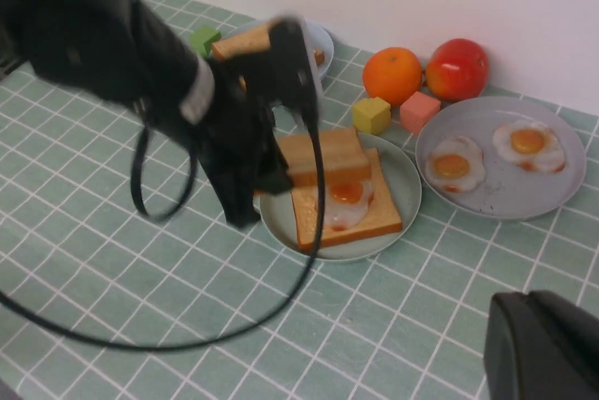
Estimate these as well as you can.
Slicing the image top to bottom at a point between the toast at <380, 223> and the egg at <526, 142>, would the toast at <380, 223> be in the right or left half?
left

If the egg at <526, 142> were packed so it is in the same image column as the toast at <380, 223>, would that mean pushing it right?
no

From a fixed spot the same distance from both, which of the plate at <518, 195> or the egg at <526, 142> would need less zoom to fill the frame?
the plate

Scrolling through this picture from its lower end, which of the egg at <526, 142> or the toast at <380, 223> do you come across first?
the toast

